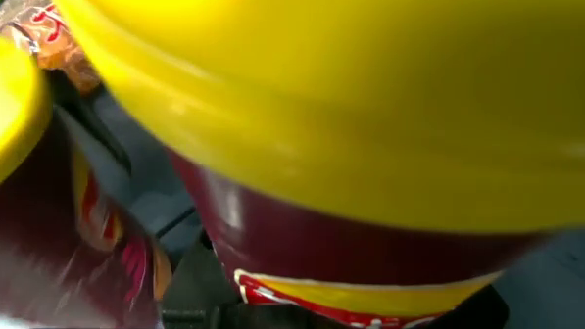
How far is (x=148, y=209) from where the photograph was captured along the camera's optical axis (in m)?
0.28

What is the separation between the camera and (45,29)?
0.29m

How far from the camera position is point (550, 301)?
9.96 inches

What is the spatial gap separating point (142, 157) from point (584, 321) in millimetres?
390

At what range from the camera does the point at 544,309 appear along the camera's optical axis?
0.25m

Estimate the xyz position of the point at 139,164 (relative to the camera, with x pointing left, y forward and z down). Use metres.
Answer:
(0.145, 0.304, 0.001)

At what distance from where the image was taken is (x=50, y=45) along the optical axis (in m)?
0.29

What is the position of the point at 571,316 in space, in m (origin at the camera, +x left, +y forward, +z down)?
(-0.211, 0.248, 0.115)

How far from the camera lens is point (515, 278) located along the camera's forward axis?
0.856 feet

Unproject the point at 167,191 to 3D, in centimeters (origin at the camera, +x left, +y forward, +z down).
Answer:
(11.3, 28.9, 2.5)

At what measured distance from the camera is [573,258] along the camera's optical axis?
0.26 m

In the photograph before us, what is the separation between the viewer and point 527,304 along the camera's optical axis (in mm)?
251

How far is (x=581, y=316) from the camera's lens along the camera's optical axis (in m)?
0.25
